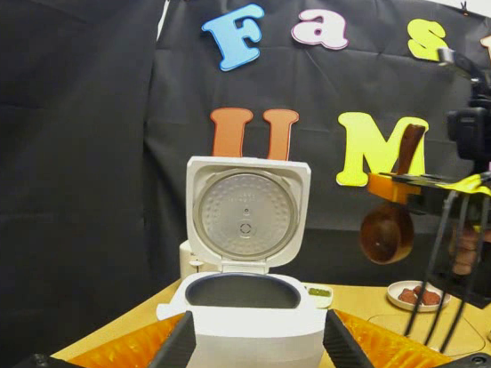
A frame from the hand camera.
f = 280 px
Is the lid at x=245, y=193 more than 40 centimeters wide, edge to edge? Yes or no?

no

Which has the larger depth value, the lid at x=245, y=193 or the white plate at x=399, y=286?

the white plate

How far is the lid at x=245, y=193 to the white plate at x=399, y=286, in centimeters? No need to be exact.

58 centimeters

